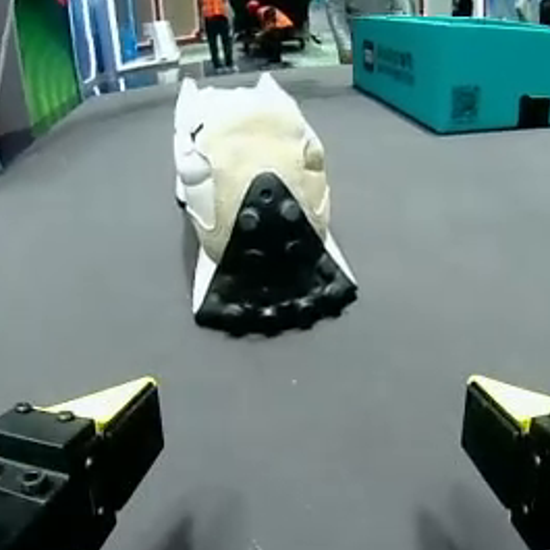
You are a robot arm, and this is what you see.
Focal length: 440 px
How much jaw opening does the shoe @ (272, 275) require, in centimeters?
7.7 centimeters.
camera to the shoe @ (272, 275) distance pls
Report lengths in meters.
0.215 meters.
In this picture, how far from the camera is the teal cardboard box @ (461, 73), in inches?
19.4 inches.
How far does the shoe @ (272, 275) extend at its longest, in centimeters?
12.7 centimeters.
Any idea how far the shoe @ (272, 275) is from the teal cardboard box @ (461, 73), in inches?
15.8 inches.
